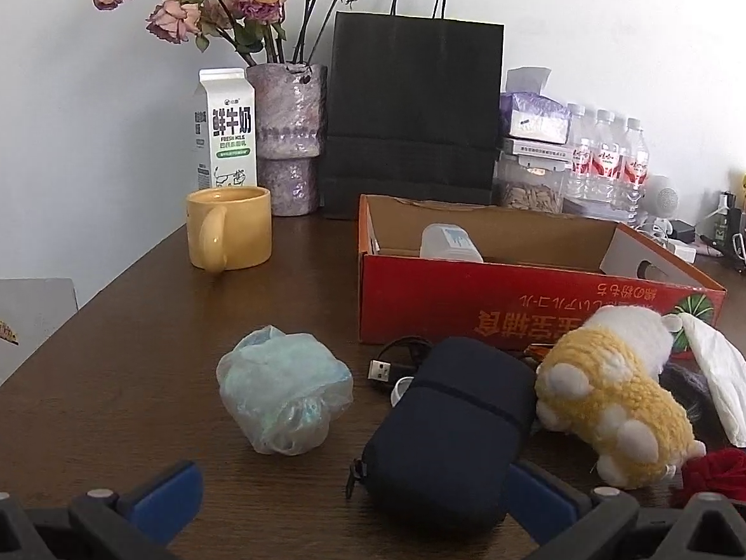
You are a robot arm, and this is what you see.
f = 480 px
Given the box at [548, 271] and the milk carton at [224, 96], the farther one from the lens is the milk carton.
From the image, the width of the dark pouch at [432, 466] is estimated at 6.7 cm.
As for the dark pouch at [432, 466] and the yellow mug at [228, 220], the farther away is the yellow mug.
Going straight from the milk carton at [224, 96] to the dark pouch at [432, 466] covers 58.4 cm.
